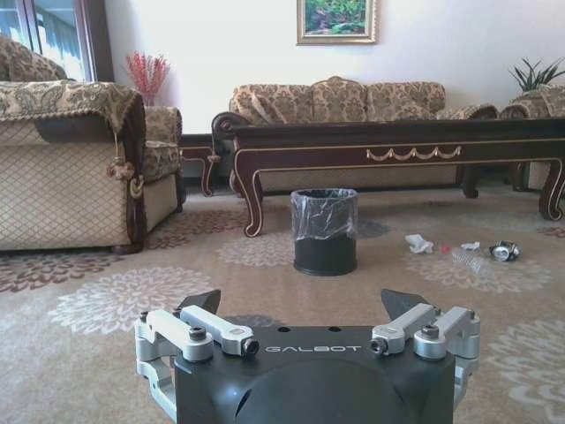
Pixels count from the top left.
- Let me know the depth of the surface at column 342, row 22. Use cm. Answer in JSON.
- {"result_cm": 340.4}
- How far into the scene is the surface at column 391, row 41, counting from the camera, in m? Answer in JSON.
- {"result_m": 3.468}
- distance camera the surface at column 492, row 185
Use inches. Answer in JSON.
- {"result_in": 118.3}
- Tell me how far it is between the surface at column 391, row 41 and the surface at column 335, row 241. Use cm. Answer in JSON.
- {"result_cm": 311.7}
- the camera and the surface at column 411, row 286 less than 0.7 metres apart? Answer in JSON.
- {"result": false}
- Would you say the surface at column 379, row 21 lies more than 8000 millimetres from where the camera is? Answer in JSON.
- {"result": false}
